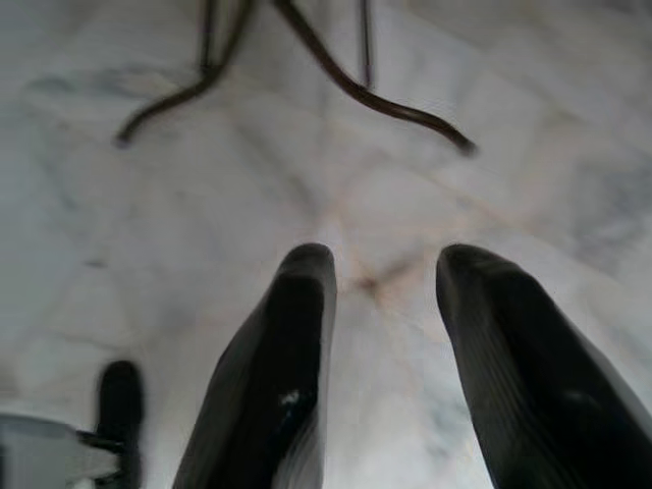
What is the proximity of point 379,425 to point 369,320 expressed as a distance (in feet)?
0.51

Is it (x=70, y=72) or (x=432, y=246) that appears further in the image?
(x=70, y=72)

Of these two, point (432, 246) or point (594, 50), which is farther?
point (594, 50)

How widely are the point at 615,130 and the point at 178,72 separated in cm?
87.7

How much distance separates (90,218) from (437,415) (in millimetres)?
711

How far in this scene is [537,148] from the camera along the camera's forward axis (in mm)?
790

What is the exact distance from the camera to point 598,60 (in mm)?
830

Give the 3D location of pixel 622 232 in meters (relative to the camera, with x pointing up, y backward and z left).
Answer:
(0.013, -0.761, -0.551)

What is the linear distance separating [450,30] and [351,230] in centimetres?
48.5

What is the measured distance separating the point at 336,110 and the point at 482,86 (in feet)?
0.96

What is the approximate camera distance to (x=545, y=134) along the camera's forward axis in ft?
2.61

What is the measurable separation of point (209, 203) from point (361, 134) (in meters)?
0.32

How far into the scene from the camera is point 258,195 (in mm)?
775

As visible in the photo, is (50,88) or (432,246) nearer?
(432,246)

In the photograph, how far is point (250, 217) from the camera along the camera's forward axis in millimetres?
763

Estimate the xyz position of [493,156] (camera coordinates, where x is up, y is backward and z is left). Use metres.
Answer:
(0.158, -0.781, -0.318)

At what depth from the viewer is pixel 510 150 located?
78.6cm

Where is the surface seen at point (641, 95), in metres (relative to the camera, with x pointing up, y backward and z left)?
(0.287, -0.815, -0.625)

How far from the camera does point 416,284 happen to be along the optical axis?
0.67 metres

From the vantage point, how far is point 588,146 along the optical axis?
0.79 metres

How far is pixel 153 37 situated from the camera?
84.9 cm
